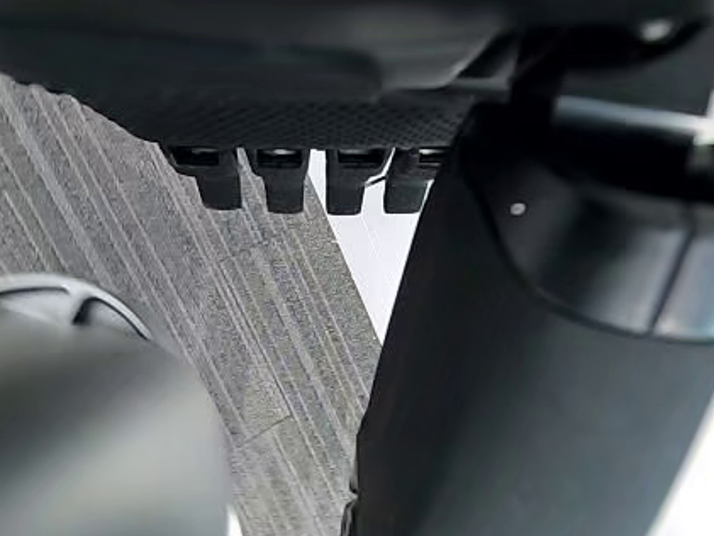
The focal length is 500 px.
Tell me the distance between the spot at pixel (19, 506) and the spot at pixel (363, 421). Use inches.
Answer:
About 2.7 inches, straight-line.
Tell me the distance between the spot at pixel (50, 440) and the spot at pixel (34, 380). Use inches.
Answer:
About 1.1 inches, straight-line.
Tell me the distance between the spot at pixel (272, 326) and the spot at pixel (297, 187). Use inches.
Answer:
About 18.7 inches, straight-line.
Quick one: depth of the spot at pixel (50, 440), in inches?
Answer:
Roughly 4.2 inches.
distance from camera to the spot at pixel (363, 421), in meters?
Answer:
It's 0.062 meters away.
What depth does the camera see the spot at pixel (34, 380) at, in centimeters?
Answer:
Depth: 12.6 centimeters.
